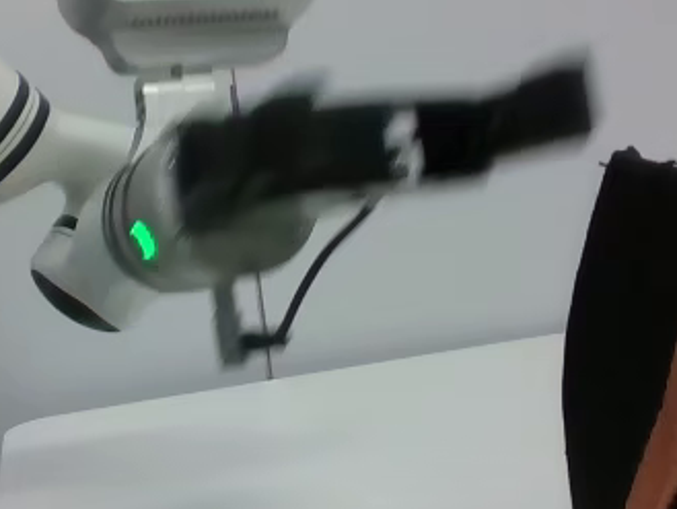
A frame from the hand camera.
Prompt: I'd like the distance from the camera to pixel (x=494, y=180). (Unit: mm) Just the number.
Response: 935

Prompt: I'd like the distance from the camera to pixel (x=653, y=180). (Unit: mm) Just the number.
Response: 306

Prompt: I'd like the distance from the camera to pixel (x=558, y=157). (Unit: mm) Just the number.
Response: 944

